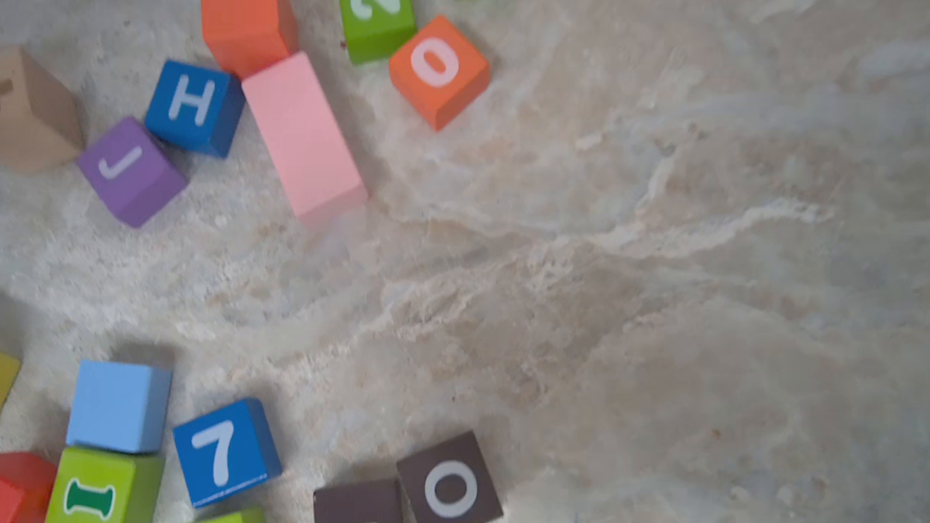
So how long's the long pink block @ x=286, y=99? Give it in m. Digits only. 0.065
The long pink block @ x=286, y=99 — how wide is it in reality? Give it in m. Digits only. 0.029
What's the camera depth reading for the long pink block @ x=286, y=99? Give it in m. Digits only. 0.206
